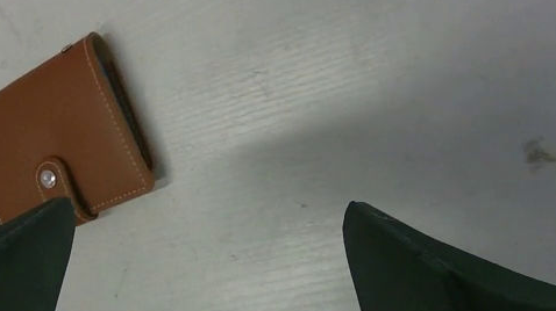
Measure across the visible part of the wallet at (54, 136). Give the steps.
True size ≈ 8.1 cm
Opposite edges: (26, 74), (91, 219)
Size in pixels = √((91 - 26)² + (219 - 74)²) = 159 px
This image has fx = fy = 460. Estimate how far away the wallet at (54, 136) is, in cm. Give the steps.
Distance = focal length · true size / size in pixels = 460 · 8.1 / 159 = 23.4 cm
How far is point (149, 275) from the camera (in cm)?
23.9
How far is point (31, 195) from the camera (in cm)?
24.2
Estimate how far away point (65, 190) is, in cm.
22.8
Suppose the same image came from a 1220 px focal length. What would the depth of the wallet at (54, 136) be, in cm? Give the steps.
Distance = focal length · true size / size in pixels = 1220 · 8.1 / 159 = 62.2 cm
